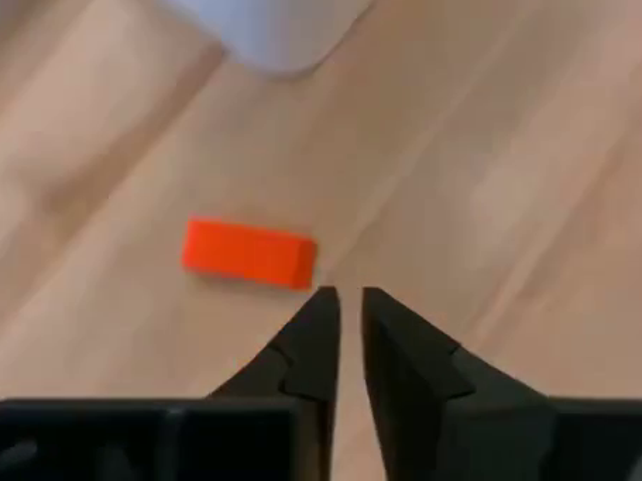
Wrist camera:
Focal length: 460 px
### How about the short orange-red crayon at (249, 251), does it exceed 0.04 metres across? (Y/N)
N

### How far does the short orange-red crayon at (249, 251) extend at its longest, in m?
0.053

